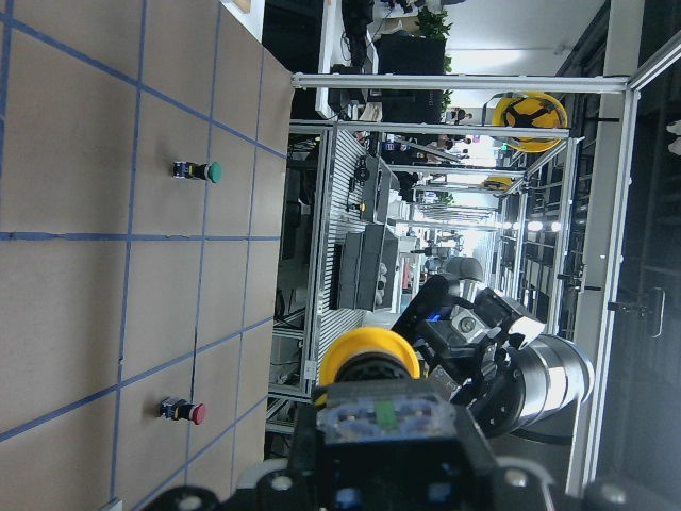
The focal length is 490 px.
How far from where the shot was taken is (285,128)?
143.9 centimetres

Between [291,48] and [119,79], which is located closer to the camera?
[119,79]

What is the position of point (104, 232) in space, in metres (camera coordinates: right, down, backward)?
(-0.353, -0.037, -0.730)

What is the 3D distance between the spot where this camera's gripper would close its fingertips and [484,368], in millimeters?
160

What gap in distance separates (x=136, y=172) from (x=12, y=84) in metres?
0.246

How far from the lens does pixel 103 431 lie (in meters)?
0.770

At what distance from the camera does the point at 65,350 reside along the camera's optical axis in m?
0.675

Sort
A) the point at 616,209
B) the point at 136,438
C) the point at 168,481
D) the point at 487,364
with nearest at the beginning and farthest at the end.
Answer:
1. the point at 487,364
2. the point at 136,438
3. the point at 168,481
4. the point at 616,209

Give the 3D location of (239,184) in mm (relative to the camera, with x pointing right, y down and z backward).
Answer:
(-246, -173, -1173)

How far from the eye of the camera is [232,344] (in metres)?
1.216

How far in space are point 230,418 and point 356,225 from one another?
1553 millimetres

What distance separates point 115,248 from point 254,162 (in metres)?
0.554

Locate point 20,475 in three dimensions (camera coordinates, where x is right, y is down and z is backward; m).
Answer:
(-0.407, 0.274, -0.618)

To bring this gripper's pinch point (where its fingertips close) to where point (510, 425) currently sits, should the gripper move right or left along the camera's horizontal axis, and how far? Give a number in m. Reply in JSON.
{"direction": "right", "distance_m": 0.103}

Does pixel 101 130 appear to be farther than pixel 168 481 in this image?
No

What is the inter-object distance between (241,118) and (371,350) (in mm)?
1060

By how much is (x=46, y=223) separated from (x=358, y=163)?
203.4 cm

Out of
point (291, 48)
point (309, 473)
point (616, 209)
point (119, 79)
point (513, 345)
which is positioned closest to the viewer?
point (309, 473)

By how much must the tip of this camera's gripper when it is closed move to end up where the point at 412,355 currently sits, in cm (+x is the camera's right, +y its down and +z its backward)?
(1.3, -2.1, -2.4)

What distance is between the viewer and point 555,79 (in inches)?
49.22

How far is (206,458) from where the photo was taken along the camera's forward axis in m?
1.132

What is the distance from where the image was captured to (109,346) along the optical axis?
76.5 centimetres

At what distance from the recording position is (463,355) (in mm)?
289

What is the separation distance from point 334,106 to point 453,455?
222.5 centimetres

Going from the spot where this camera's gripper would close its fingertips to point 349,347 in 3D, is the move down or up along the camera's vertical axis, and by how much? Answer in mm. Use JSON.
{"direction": "up", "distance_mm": 24}

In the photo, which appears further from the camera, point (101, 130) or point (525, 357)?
point (101, 130)

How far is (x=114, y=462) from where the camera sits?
0.804m
